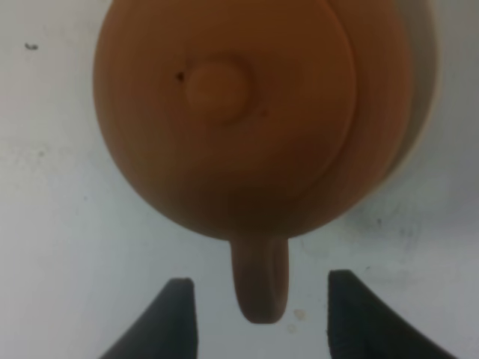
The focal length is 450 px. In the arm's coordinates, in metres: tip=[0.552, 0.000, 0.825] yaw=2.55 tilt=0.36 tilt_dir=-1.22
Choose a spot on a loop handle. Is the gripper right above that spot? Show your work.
Loop handle: at (261, 280)
Where the gripper would land: (256, 283)
Gap right in the image ≈ 0.002 m
Gap up in the image ≈ 0.001 m
Image right, in the arm's axes = (cos(yaw), sin(yaw)) = (cos(2.55), sin(2.55)) = (-0.830, 0.558)
Image up, in the arm's axes = (-sin(yaw), cos(yaw)) = (-0.558, -0.830)
Move = gap right × image right + gap up × image up = 0.002 × (-0.830, 0.558) + 0.001 × (-0.558, -0.830) = (-0.002, 0.000) m
New position = tip + move = (0.552, 0.000) + (-0.002, 0.000) = (0.550, 0.000) m
Length of the move = √((-0.002)² + 0.000²) = 0.002 m
Lined up (within 0.02 m)? 0.002 < 0.02, so yes
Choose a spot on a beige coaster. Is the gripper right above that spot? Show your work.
Beige coaster: at (424, 98)
Where the gripper would land: (256, 283)
Gap right in the image ≈ 0.045 m
Gap up in the image ≈ 0.051 m
Image right, in the arm's axes = (cos(yaw), sin(yaw)) = (cos(2.55), sin(2.55)) = (-0.830, 0.558)
Image up, in the arm's axes = (-sin(yaw), cos(yaw)) = (-0.558, -0.830)
Move = gap right × image right + gap up × image up = 0.045 × (-0.830, 0.558) + 0.051 × (-0.558, -0.830) = (-0.066, -0.017) m
New position = tip + move = (0.552, 0.000) + (-0.066, -0.017) = (0.486, -0.017) m
Length of the move = √((-0.066)² + (-0.017)²) = 0.068 m
Lined up (within 0.02 m)? 0.068 ≥ 0.02, so no
